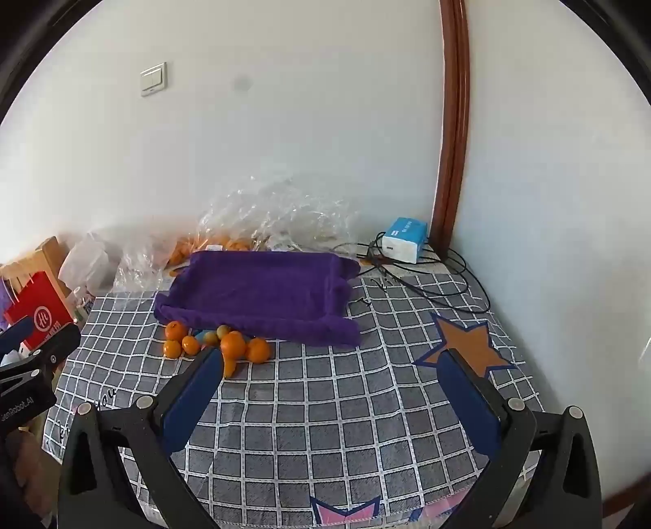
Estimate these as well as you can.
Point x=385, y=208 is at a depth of 68.7 centimeters.
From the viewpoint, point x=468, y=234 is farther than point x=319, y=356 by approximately 22.2 centimeters.
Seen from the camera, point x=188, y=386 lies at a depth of 7.6 centimeters.
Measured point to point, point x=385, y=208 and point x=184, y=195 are 58.1 centimeters apart.
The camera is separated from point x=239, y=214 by 61.0 centimeters.
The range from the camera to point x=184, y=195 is 59.7 centimeters.
